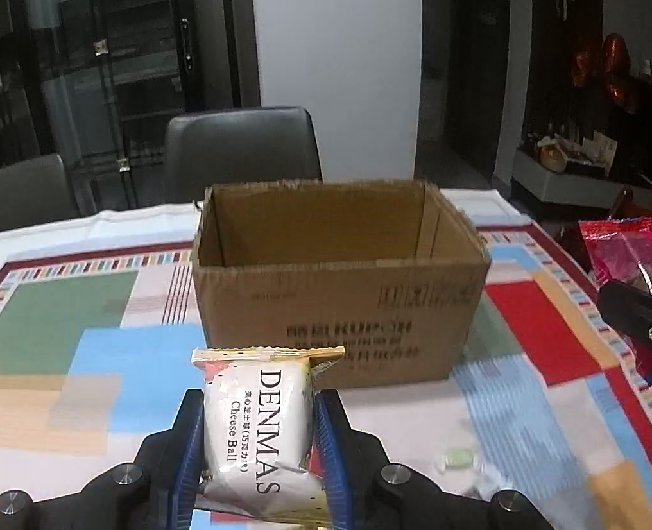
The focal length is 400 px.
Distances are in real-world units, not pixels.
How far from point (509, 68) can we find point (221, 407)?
2910 mm

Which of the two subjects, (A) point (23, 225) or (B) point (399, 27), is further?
(B) point (399, 27)

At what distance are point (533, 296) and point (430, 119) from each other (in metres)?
3.273

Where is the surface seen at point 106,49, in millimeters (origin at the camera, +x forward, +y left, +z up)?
(1150, 773, 837)

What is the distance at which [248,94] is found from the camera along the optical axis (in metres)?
1.275

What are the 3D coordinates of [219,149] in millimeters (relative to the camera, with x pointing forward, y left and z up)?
(901, 248, 284)

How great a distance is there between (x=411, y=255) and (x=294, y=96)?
1.045m

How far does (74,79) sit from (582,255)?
174.2cm

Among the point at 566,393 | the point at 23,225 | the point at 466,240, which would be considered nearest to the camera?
the point at 466,240

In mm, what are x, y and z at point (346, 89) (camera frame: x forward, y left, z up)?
(1311, -90, 623)

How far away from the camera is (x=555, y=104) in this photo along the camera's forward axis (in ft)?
7.075

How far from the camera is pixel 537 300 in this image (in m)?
0.488

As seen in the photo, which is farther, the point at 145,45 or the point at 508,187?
the point at 508,187

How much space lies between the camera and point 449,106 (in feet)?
10.766

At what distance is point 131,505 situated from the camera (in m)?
0.059

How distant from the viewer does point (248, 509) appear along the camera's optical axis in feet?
0.291

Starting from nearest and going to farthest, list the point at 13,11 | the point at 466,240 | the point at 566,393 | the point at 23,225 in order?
the point at 466,240 < the point at 566,393 < the point at 23,225 < the point at 13,11

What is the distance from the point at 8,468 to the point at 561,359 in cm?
60.5

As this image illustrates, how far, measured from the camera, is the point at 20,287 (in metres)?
0.478

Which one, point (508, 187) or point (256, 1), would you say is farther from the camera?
point (508, 187)

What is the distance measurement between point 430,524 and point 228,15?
4.759 ft

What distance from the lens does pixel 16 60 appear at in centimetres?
106.5

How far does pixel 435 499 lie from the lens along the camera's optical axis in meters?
0.065
